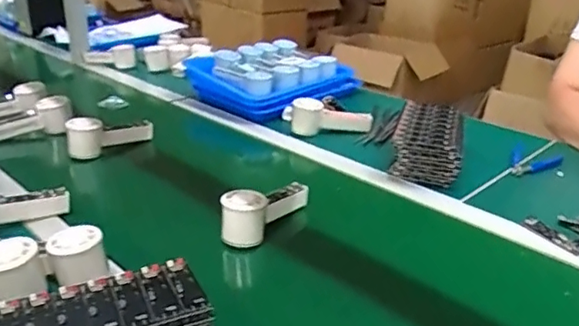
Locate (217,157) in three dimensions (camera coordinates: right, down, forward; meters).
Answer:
(-0.142, -0.011, 1.110)

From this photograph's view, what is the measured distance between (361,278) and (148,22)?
171.3 cm

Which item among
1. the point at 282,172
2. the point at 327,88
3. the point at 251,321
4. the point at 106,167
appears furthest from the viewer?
the point at 327,88

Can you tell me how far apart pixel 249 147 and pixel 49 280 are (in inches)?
21.95

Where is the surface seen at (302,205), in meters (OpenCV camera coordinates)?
(0.018, 0.062, 0.816)

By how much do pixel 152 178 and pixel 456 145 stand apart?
577 mm

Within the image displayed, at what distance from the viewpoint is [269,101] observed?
1.21 m

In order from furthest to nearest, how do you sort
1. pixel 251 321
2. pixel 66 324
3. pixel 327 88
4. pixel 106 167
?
pixel 327 88, pixel 106 167, pixel 251 321, pixel 66 324

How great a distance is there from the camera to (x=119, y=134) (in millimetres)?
1036

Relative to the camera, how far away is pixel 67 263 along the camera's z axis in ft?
1.96

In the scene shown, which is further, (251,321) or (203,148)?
(203,148)

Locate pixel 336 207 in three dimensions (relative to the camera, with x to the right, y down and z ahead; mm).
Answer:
(80, 77, 968)

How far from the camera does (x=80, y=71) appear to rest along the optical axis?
1960 mm

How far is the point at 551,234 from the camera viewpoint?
2.494ft

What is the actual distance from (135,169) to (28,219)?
328mm

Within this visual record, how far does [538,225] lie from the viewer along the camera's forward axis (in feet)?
2.54

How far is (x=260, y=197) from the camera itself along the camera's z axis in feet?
2.42

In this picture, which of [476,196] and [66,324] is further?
[476,196]

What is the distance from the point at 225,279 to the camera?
75.4cm

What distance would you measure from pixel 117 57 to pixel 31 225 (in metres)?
1.07

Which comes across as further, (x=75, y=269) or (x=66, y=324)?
(x=75, y=269)

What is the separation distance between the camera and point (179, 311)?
0.48 m

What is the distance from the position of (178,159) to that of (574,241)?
0.70m
